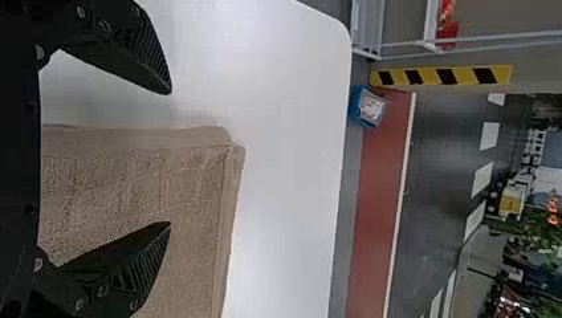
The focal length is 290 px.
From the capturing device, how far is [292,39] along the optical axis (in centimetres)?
30.8

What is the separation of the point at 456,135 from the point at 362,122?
2893 mm

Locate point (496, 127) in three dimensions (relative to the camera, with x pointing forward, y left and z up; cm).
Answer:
(657.2, -497.7, 69.4)

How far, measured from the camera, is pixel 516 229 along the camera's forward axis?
6965 mm

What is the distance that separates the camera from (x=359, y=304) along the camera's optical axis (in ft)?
8.414

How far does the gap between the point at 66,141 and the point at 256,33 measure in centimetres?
18.1

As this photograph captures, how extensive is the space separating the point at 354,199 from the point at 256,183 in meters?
2.000

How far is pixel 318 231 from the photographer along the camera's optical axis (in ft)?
1.323

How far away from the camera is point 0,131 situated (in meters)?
0.087

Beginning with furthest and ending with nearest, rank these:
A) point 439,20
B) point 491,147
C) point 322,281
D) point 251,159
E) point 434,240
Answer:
1. point 491,147
2. point 434,240
3. point 439,20
4. point 322,281
5. point 251,159

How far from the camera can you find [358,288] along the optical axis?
2486mm

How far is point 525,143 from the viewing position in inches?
391.10

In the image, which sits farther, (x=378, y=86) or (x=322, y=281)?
(x=378, y=86)

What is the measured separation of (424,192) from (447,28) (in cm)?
233.6

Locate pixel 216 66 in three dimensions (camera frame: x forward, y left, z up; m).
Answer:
(0.248, 0.056, 0.079)

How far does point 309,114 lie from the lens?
0.347m

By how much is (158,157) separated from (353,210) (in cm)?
212.6

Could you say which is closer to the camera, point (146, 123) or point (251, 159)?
point (146, 123)

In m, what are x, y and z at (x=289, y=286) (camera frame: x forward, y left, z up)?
(0.375, -0.011, -0.169)

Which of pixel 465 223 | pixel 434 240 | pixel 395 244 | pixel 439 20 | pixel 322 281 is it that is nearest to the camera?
pixel 322 281

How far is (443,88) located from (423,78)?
0.382 metres

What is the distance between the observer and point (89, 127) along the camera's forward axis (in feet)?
0.613

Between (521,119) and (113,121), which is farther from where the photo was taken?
(521,119)
